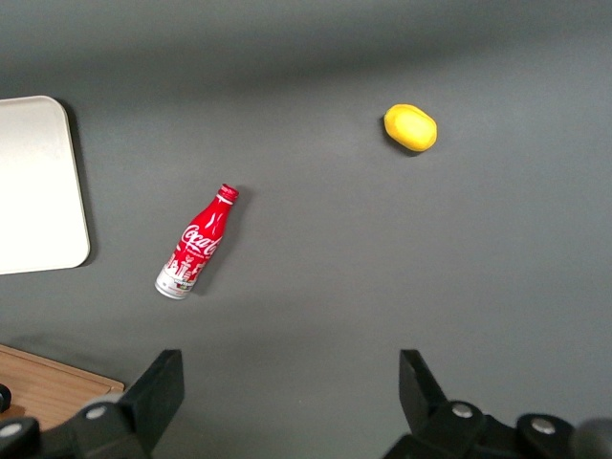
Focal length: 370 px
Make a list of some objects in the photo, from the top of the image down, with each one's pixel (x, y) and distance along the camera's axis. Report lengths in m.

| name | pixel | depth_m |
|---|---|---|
| yellow lemon | [406, 124] | 0.521 |
| white tray | [43, 226] | 0.586 |
| red coca-cola bottle | [202, 237] | 0.545 |
| brown wooden board | [50, 391] | 0.557 |

